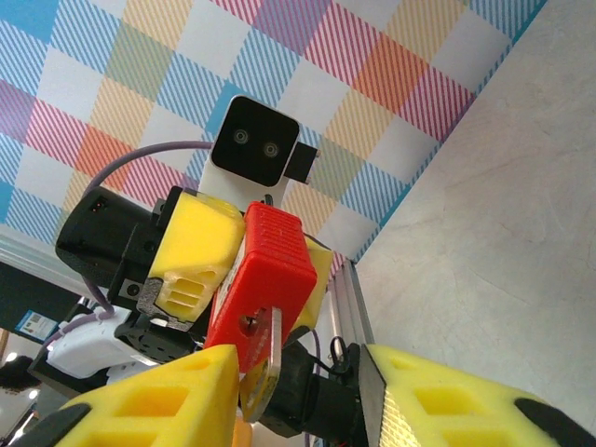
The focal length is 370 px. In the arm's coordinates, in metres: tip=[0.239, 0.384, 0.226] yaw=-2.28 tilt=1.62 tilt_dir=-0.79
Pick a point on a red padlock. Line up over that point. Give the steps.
Red padlock: pixel (270, 262)
Going straight down, the gripper lands at: (299, 362)
Error right in the image ≈ 0.016 m (as if seen from straight overhead; perspective puts the point's pixel left of the landing spot)
Error up in the image ≈ 0.010 m
Image right, in the arm's axes = (cos(yaw), sin(yaw)) = (cos(-2.28), sin(-2.28)) = (-0.651, -0.759)
Image up, in the arm's axes = (-sin(yaw), cos(yaw)) = (0.759, -0.651)
Move = error right × image right + error up × image up = 0.016 × (-0.651, -0.759) + 0.010 × (0.759, -0.651) = (-0.003, -0.019) m
Goal = tip + move = (0.239, 0.384) + (-0.003, -0.019) = (0.236, 0.365) m
Length of the move = √((-0.003)² + (-0.019)²) = 0.019 m
Lined up to begin with (within 0.02 m)? 0.019 < 0.02, so yes
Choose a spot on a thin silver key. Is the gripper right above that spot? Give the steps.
Thin silver key: pixel (264, 368)
Going straight down, the gripper lands at: (299, 362)
Error right in the image ≈ -0.004 m
Error up in the image ≈ -0.002 m
Image right, in the arm's axes = (cos(yaw), sin(yaw)) = (cos(-2.28), sin(-2.28)) = (-0.651, -0.759)
Image up, in the arm's axes = (-sin(yaw), cos(yaw)) = (0.759, -0.651)
Move = error right × image right + error up × image up = -0.004 × (-0.651, -0.759) + (-0.002) × (0.759, -0.651) = (0.001, 0.004) m
Goal = tip + move = (0.239, 0.384) + (0.001, 0.004) = (0.240, 0.388) m
Length of the move = √(0.001² + 0.004²) = 0.004 m
Lined up (within 0.02 m)? 0.004 < 0.02, so yes
